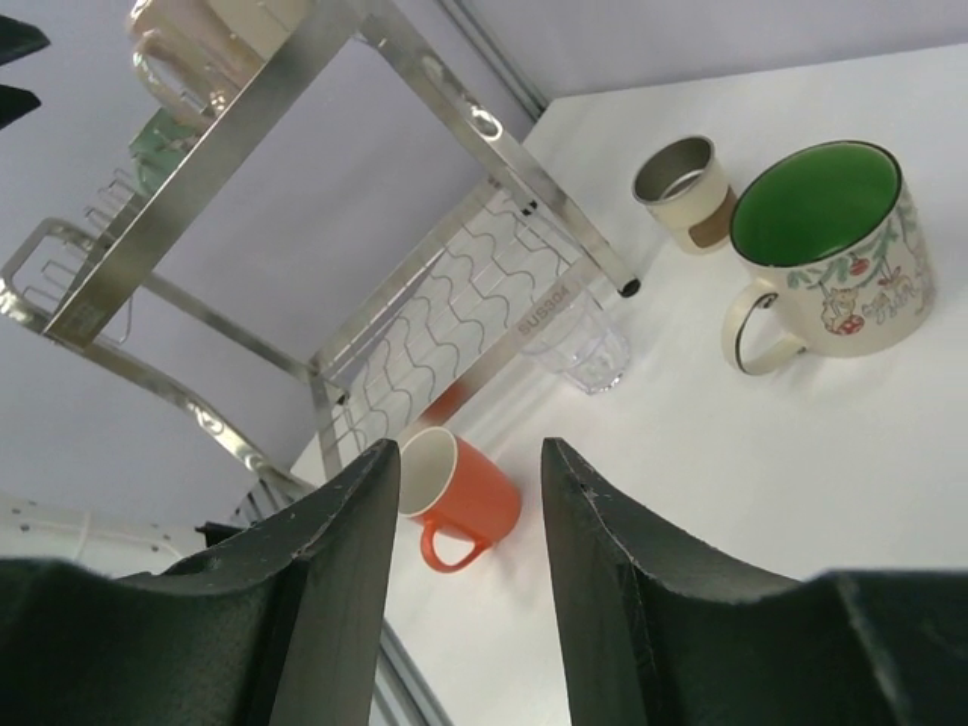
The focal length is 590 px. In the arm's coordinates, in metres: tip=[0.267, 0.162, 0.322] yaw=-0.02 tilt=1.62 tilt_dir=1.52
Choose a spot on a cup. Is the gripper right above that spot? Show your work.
Cup: at (822, 210)
Going straight down, the gripper lands at: (816, 703)
Offset right in the picture ≈ 0.129 m
Offset up in the picture ≈ 0.286 m
Picture right, in the arm's axes = (cos(yaw), sin(yaw)) = (cos(-0.02), sin(-0.02)) = (1.000, -0.020)
Picture up, in the arm's axes = (-sin(yaw), cos(yaw)) = (0.020, 1.000)
Move = offset right × picture right + offset up × picture up = 0.129 × (1.000, -0.020) + 0.286 × (0.020, 1.000) = (0.135, 0.283) m
New position = tip + move = (0.267, 0.162) + (0.135, 0.283) = (0.402, 0.445) m
Distance to move = √(0.135² + 0.283²) = 0.314 m
Lined up (within 0.02 m)? 0.314 ≥ 0.02, so no
